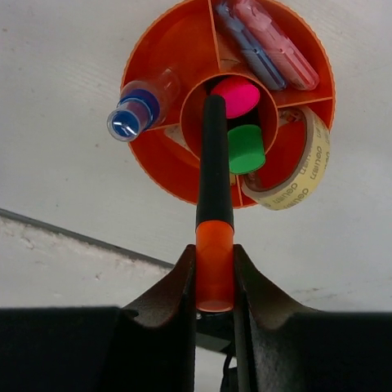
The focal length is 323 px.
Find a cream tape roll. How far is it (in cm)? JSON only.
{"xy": [307, 162], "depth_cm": 20.3}
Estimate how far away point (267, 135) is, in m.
0.21
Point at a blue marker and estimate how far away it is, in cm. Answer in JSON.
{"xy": [134, 114], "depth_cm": 15.9}
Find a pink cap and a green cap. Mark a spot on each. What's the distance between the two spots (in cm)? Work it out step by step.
Pink cap: at (235, 96), depth ≈ 19.3 cm
Green cap: at (245, 147), depth ≈ 20.0 cm
Gap in the image plane ≈ 3.0 cm
Depth gap = 20.0 − 19.3 = 0.7 cm
Total distance = √(gap in the image plane² + depth gap²) = √(3.0² + 0.7²) = 3.1 cm
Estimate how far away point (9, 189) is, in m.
0.35
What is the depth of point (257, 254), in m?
0.40
